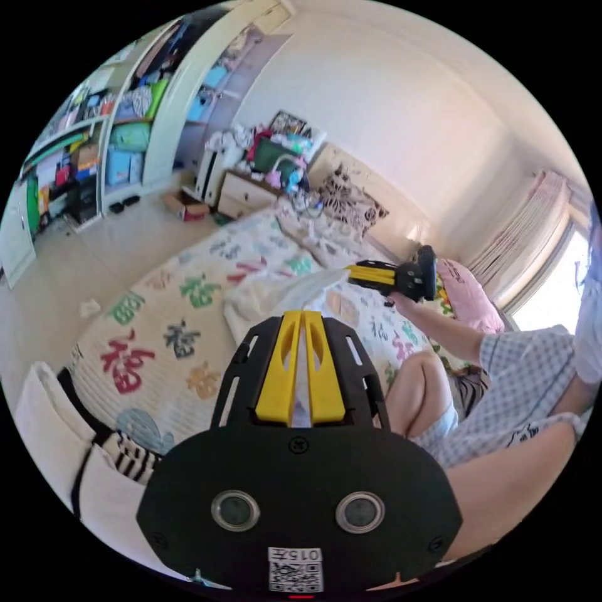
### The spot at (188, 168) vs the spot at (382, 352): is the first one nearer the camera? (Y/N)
N

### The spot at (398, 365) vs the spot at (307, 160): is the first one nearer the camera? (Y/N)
Y

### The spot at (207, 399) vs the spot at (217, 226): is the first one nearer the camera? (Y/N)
Y

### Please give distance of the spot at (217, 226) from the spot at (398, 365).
They're about 1.79 metres apart.

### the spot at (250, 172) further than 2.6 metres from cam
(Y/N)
N

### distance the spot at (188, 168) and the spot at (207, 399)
approx 2.80 metres

